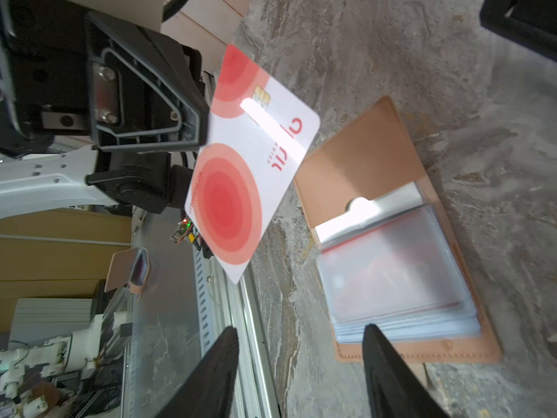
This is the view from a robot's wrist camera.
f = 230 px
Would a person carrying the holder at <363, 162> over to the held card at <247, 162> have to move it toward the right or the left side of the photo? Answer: left
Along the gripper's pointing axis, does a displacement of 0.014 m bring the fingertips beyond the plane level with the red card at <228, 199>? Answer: no
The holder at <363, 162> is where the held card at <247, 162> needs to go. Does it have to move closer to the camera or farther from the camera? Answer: farther
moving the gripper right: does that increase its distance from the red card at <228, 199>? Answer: yes
